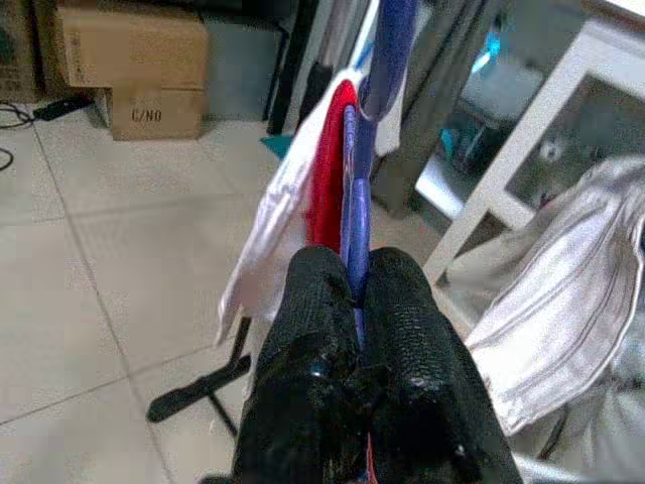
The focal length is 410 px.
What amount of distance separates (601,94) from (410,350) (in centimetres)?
100.2

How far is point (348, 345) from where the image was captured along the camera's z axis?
0.209 feet

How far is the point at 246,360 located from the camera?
0.915 meters

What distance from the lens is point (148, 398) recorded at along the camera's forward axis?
84.2 centimetres

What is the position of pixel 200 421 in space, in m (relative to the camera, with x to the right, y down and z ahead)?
(-0.246, 0.383, 0.834)

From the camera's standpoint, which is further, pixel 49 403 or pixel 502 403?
pixel 49 403

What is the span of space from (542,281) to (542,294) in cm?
1.1

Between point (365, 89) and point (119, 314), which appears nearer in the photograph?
point (365, 89)

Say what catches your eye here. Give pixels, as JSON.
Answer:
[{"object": "blue hanger", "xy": [355, 202]}]

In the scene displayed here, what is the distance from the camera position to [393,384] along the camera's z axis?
0.060 m

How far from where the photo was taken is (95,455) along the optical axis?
2.455 feet

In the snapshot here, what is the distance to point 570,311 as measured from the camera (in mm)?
331

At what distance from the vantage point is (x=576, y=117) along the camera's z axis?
0.883 metres

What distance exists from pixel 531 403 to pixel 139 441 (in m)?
0.730

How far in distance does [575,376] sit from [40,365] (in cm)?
93.9

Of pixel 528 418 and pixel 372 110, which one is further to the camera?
pixel 528 418

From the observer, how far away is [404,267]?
0.263 ft

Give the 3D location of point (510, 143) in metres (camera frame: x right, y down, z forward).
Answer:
(0.444, -0.213, 0.952)
